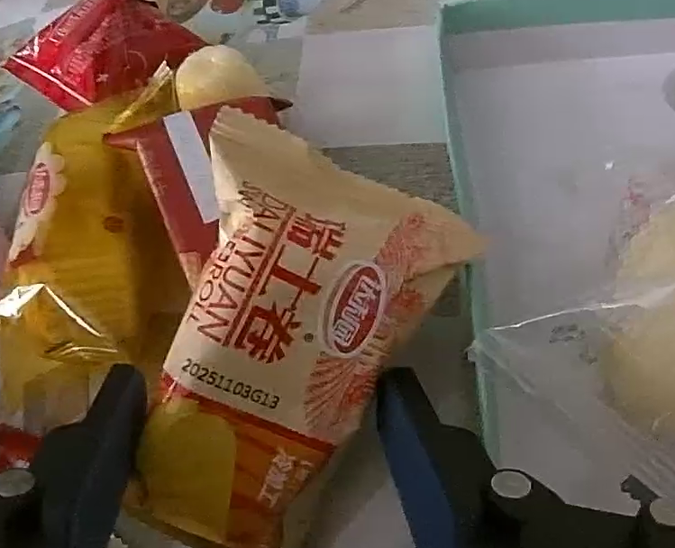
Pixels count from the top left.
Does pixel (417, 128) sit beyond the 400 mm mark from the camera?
No
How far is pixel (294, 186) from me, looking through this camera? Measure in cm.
Around 11.5 cm.
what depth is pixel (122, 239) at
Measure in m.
0.148 m, roughly.
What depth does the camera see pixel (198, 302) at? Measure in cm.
The camera is 10.6 cm from pixel (198, 302).
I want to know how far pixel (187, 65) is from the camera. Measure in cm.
Estimated at 18.0 cm.
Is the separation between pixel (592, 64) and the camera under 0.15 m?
No
